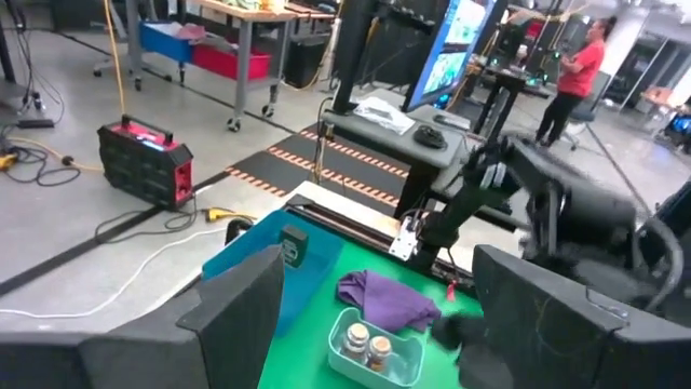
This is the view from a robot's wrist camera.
Question: distance from the spot at x=549, y=45 to the spot at x=504, y=350 (metres)? Tell me briefly.
Answer: ~4.72 m

Question: What's the depth of the spot at x=641, y=146 in this frame (metres)? Tell me briefly.
Answer: Estimated at 5.42 m.

Question: Tell me how far into the scene the spot at x=631, y=146 sits, measured from the camera. Measure in metres. Answer in a sentence.
Answer: The spot at x=631, y=146 sits about 5.39 m away.

Question: i need the depth for the spot at x=549, y=45
Measure in metres. Tell me briefly.
Answer: 3.88 m.

